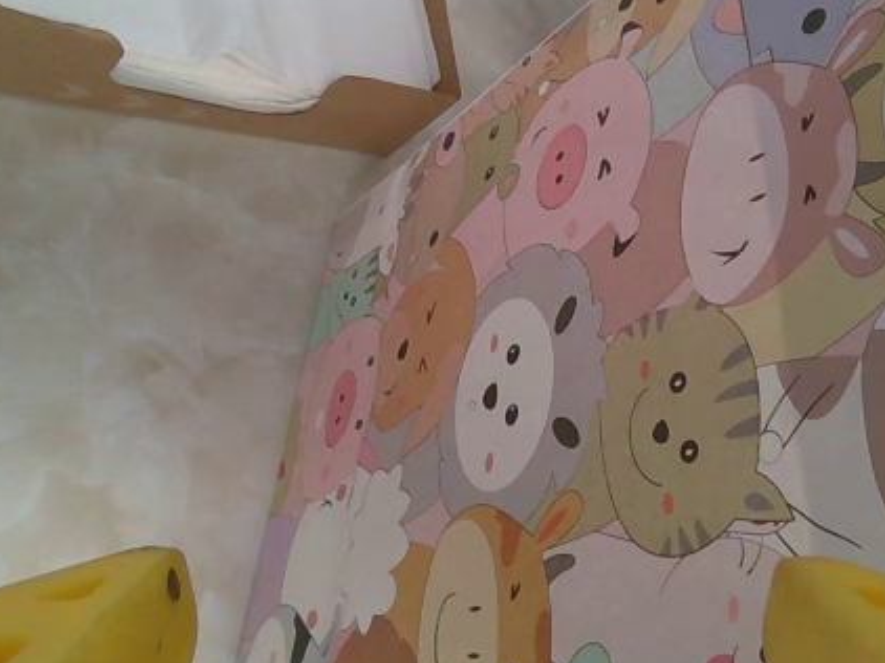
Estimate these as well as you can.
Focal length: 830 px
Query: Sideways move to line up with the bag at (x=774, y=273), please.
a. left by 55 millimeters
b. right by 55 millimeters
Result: b
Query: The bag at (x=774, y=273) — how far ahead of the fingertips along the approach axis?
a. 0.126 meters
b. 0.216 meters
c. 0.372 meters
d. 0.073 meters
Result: d
